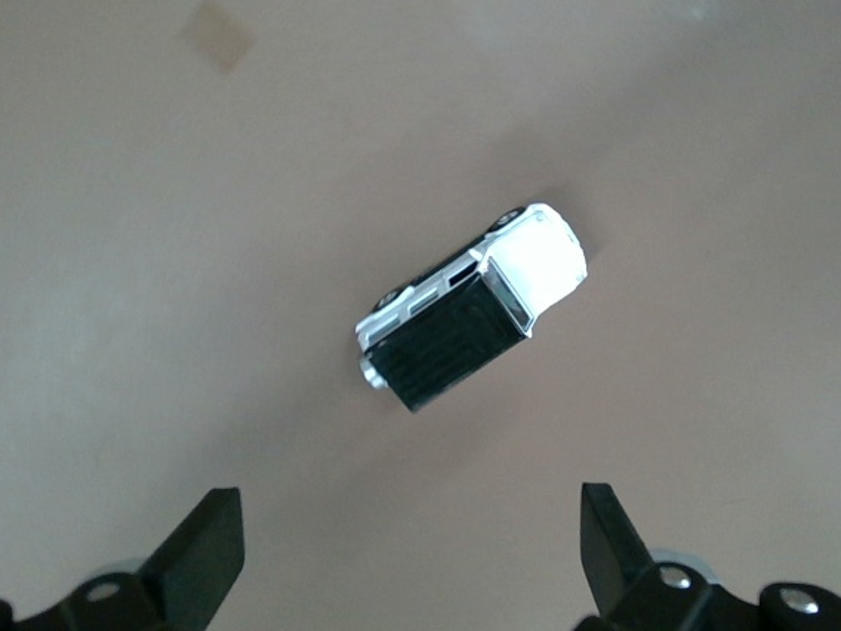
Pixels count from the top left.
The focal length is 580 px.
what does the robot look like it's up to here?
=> probably about to pick up the toy car
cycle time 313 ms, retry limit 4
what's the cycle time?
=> 313 ms
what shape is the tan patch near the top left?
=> roughly a square, tilted like a diamond
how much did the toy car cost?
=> Can't tell the price from a photo.
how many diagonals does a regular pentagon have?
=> A pentagon has five diagonals.
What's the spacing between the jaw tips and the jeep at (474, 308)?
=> 13.2 cm.
